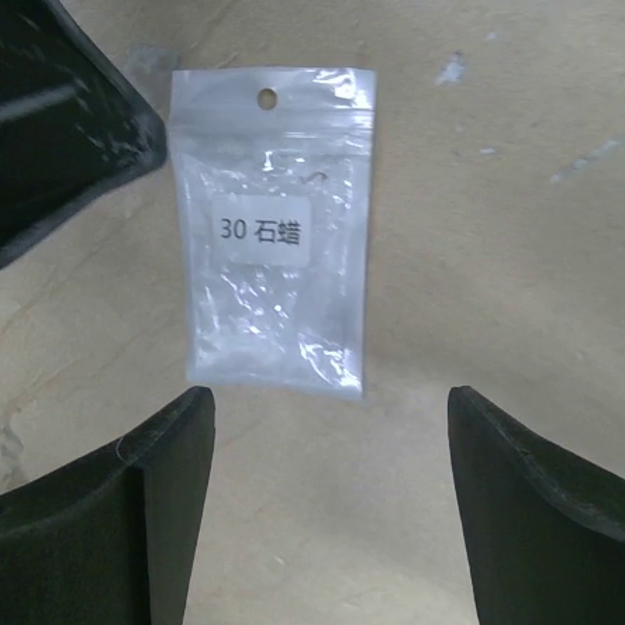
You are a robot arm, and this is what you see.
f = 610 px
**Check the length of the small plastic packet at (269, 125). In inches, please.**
roughly 3.7 inches

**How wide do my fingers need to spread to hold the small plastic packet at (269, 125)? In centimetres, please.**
roughly 5.6 centimetres

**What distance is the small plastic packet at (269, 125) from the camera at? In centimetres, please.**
roughly 17.3 centimetres

